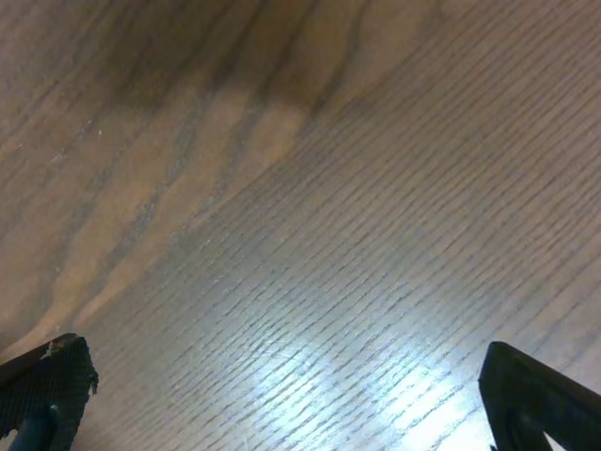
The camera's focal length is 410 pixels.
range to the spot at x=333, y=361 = 200 mm
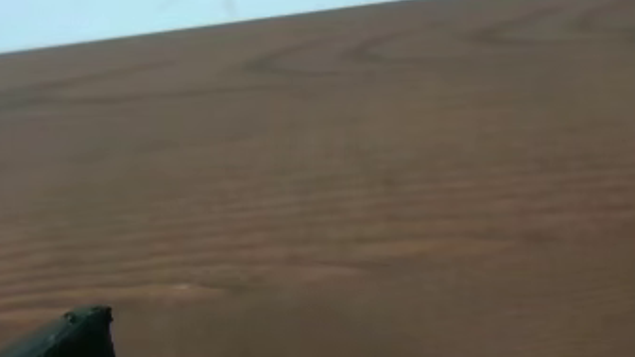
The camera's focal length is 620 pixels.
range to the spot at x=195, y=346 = 314 mm
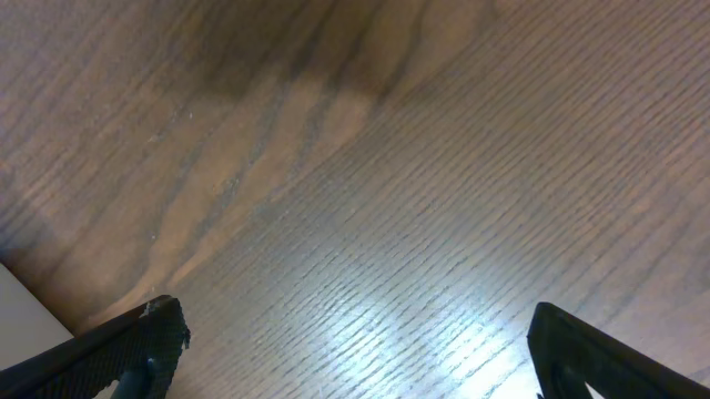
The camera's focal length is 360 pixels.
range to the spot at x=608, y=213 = 184 mm
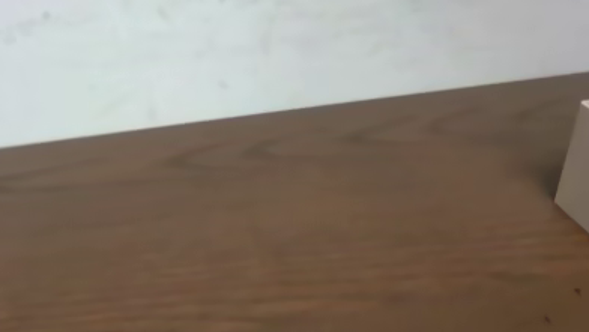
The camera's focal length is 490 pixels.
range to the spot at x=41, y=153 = 570 mm
